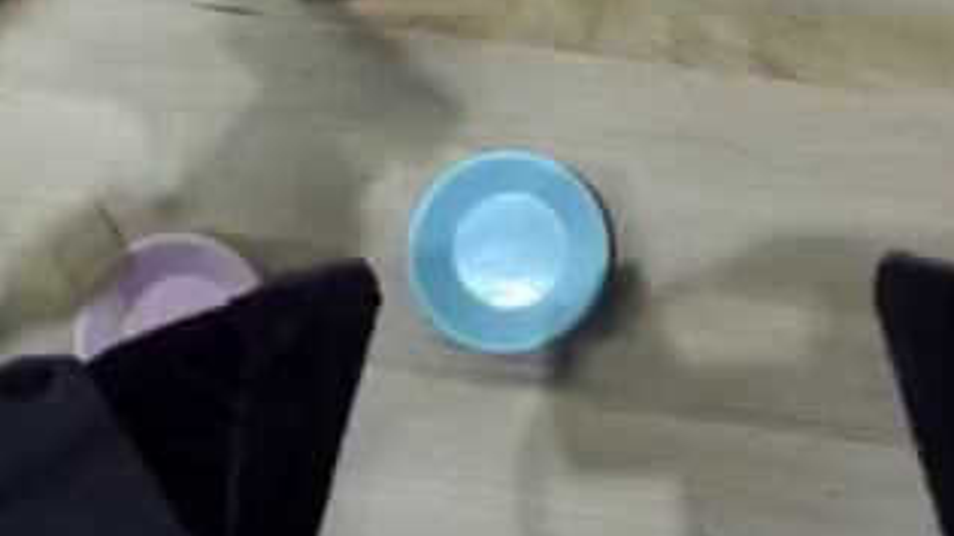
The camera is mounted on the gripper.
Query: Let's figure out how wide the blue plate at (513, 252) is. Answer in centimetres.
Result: 7.8 centimetres.
